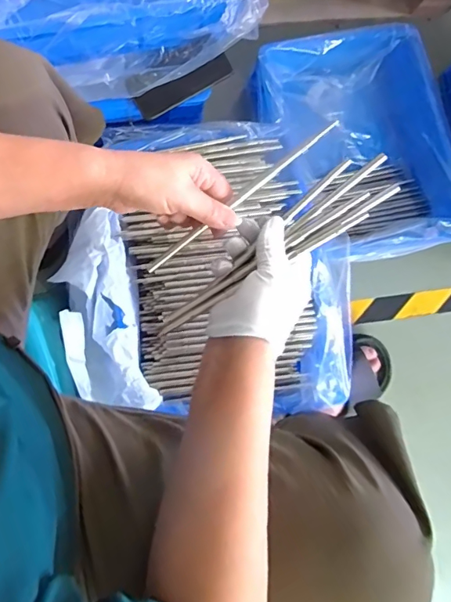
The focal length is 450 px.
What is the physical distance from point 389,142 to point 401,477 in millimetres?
649

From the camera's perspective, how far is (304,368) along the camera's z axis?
702mm

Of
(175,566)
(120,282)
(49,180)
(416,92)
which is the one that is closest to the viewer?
(49,180)

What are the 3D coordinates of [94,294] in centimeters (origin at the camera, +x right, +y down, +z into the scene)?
(-18.5, -1.3, 62.6)

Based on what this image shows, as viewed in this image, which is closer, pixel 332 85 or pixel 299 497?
pixel 299 497

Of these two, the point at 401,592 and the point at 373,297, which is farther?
the point at 373,297

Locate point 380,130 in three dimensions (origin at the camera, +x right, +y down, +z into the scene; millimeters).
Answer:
(307, -350, 911)

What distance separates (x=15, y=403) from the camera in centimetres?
31.2

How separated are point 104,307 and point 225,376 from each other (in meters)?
0.283

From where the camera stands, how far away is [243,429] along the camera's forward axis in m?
0.372

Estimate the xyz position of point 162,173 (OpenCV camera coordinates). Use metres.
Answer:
(-0.052, -0.105, 0.354)

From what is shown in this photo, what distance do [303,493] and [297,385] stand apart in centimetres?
26.2

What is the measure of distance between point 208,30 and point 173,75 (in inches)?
4.37

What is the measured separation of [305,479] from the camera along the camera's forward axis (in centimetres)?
45.5

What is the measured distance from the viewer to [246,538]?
1.201 ft

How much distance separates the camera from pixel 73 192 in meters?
0.343

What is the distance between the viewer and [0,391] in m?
0.298

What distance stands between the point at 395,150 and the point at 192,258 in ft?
1.678

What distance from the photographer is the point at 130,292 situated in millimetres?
676

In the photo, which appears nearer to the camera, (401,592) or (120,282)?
(401,592)

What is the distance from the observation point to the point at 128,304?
64.9cm

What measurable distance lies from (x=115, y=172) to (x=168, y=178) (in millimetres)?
45

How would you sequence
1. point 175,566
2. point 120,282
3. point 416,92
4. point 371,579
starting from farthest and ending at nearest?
point 416,92 → point 120,282 → point 371,579 → point 175,566
